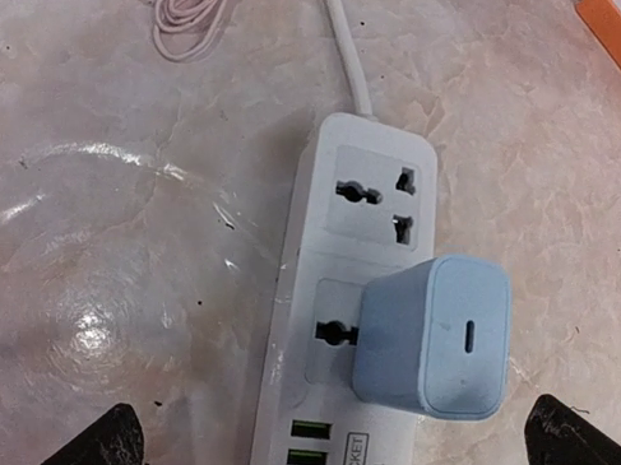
If the robot picked up the white power strip located at (358, 187), which way would it have to carry it in the image to reach the blue charger located at (435, 338), down or up?
Down.
If the white power strip located at (358, 187) stays put, does the blue charger located at (435, 338) need a nudge closer to the camera or farther from the camera to meet it?
Farther.
Hey, can you tell whether the gripper is left or right of the white power strip located at (358, 187) in this picture?
Left.
Right or left: which way would the blue charger located at (435, 338) need to move to be horizontally centred in the frame?
Left.
